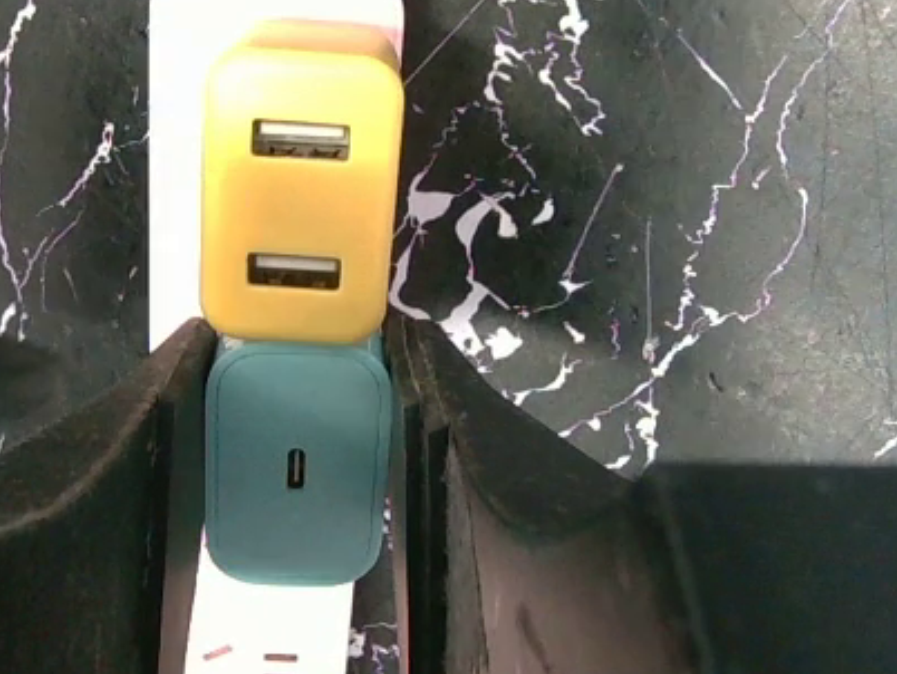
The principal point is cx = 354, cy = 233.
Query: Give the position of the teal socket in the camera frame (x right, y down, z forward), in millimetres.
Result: (-9, 26, 129)
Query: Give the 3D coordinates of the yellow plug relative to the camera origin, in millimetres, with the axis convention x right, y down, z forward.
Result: (-7, -18, 116)
